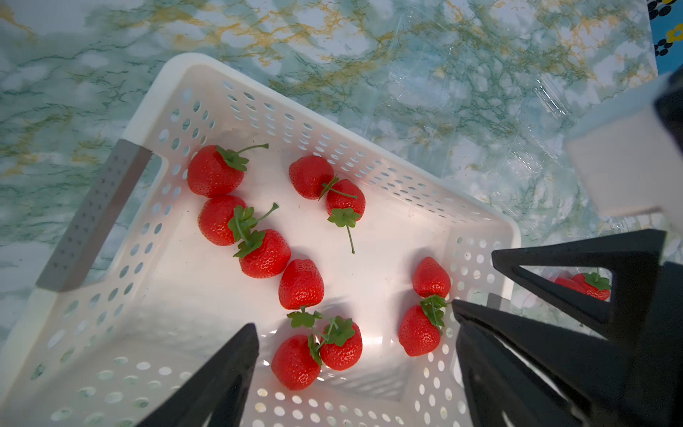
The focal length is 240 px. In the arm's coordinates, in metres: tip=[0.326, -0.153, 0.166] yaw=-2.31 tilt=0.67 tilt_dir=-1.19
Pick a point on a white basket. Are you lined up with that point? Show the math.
White basket: at (174, 69)
Spot straight below the gripper: (307, 279)
Error right in the picture ~ -0.092 m
Error up in the picture ~ 0.134 m
Picture right, in the arm's axes = (cos(yaw), sin(yaw)) = (cos(-2.31), sin(-2.31)) = (-0.674, -0.739)
Picture up, in the arm's axes = (-sin(yaw), cos(yaw)) = (0.739, -0.674)
Move = error right * picture right + error up * picture up = -0.092 * (-0.674, -0.739) + 0.134 * (0.739, -0.674) = (0.161, -0.022) m
Target = tip + move = (0.326, -0.153) + (0.161, -0.022) = (0.487, -0.175) m
Length of the move = sqrt(0.161**2 + (-0.022)**2) = 0.162 m
Lined up (within 0.02 m)? 0.162 >= 0.02, so no
